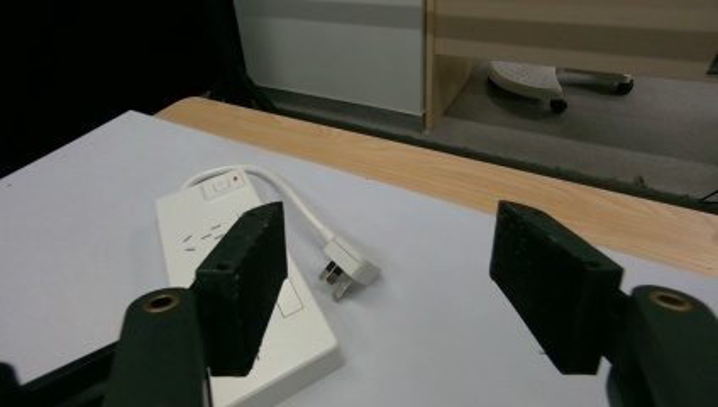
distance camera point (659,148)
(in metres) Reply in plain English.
1.30 m.
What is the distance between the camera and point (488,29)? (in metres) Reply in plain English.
About 1.21 m from the camera.
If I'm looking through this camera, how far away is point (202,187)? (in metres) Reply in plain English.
Depth: 0.34 m.
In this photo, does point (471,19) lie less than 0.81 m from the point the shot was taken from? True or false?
False
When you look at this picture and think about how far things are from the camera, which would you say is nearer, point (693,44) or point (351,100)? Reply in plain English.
It looks like point (693,44) is nearer.
